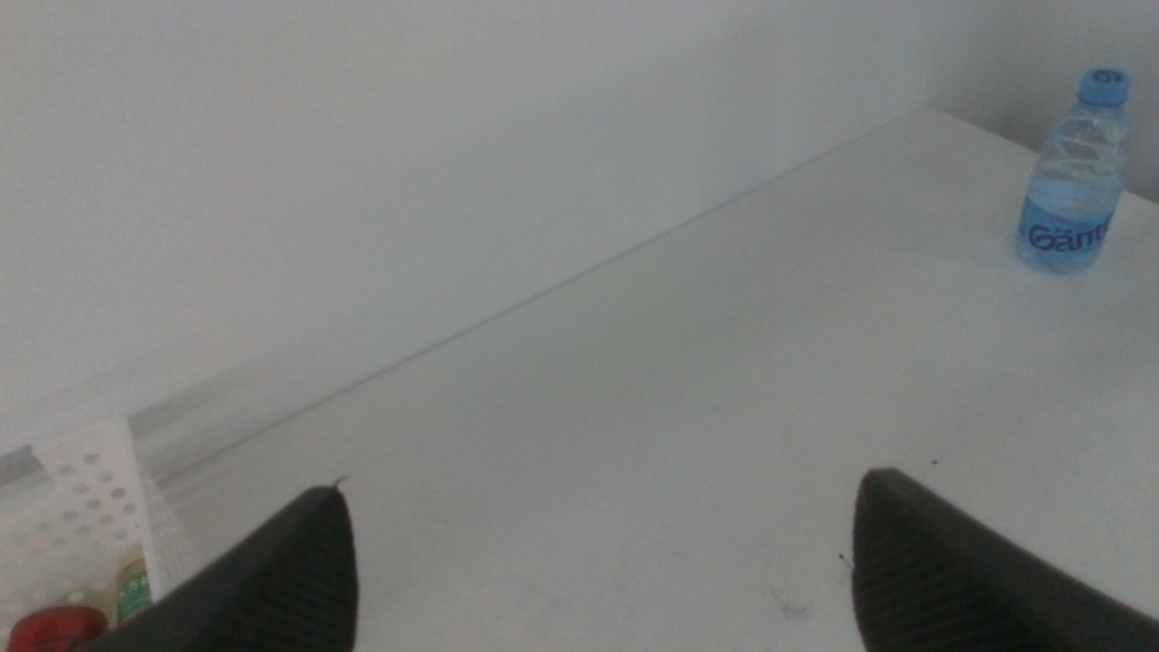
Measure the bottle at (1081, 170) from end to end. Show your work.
Physical size ≈ 16.4 cm
Opposite edges: (1048, 270), (1115, 69)
Size in the image = √((1115 - 1048)² + (270 - 69)²) = 212 px
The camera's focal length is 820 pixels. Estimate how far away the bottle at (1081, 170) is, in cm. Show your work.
Depth = focal length · physical size / size in the image = 820 · 16.4 / 212 = 63.4 cm
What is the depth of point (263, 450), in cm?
66.7
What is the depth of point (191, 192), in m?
0.544
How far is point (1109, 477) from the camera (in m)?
0.530
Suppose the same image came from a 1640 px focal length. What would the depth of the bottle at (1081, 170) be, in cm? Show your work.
Depth = focal length · physical size / size in the image = 1640 · 16.4 / 212 = 126.9 cm
